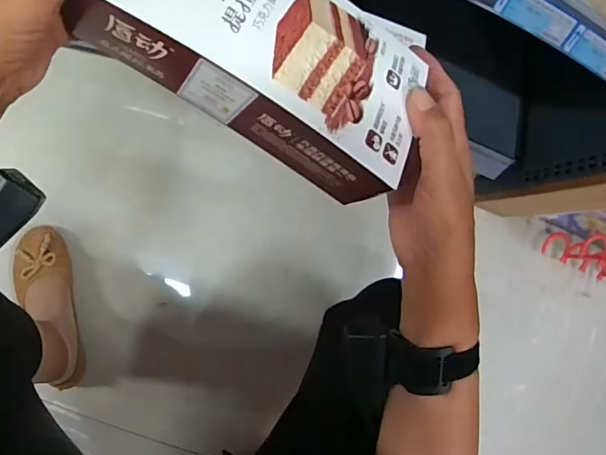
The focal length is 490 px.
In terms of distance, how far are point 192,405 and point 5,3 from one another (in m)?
0.65

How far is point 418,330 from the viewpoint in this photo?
1.158 ft

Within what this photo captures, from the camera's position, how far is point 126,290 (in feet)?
2.33

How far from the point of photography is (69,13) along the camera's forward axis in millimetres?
272

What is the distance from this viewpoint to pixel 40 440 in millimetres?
413

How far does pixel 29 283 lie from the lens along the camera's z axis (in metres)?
0.63

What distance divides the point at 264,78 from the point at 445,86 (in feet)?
0.51

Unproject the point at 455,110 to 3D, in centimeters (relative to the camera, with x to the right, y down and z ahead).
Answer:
(11.8, -7.9, 34.8)

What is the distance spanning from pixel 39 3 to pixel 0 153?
2.009 ft

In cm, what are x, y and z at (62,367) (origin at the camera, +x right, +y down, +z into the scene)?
(-32.3, 20.3, 61.2)

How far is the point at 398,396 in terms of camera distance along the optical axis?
37.0cm

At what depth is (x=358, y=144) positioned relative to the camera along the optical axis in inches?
11.68

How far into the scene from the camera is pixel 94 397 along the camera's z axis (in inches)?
27.44

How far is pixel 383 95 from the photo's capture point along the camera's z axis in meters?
0.31

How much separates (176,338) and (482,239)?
520 millimetres

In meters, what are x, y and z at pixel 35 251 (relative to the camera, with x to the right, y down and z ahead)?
(-0.389, 0.039, 0.647)

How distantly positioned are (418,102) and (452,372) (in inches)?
7.27

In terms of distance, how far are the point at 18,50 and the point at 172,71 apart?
0.10m
